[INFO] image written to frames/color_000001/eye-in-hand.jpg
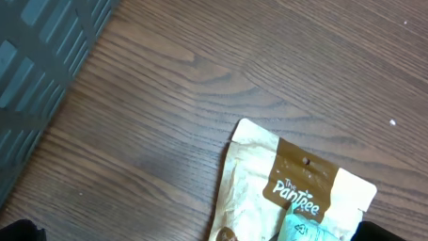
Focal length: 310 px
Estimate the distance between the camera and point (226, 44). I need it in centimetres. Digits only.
30.9
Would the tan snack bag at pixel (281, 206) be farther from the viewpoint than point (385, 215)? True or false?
False.
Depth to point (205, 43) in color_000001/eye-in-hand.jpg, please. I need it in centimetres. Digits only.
30.5
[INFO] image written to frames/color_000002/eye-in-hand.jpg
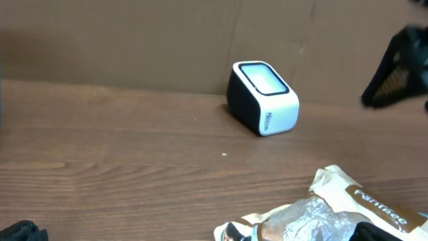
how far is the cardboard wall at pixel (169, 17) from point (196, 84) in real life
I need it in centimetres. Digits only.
14.3
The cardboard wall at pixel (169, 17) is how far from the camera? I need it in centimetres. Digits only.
56.7
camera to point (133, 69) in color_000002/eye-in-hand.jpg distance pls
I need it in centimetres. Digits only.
60.3
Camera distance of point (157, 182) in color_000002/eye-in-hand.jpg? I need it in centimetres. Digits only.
37.2
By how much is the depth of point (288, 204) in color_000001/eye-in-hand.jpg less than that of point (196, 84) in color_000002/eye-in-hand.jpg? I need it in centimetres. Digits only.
35.4
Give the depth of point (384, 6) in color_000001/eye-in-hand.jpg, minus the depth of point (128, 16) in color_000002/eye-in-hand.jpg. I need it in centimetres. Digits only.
-20.6
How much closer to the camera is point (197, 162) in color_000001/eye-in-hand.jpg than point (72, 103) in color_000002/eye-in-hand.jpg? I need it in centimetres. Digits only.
22.2
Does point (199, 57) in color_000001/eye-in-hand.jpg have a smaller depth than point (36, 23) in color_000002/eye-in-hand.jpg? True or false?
True.
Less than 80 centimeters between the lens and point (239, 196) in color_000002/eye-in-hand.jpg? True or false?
True.
